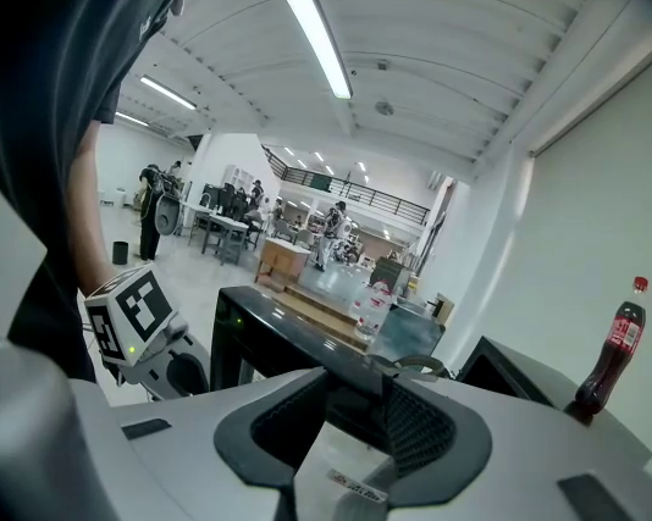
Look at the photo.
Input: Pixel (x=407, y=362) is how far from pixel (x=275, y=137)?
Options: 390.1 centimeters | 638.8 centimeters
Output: 390.1 centimeters
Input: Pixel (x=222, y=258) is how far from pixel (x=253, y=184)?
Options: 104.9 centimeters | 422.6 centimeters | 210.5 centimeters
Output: 210.5 centimeters
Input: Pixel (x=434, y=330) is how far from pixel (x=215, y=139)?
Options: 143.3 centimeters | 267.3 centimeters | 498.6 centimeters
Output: 498.6 centimeters
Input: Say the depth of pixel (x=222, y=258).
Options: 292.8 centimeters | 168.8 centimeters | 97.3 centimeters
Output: 292.8 centimeters
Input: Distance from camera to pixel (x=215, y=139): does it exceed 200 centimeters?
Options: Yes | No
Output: Yes
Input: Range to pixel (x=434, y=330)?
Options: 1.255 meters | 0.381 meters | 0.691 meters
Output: 1.255 meters
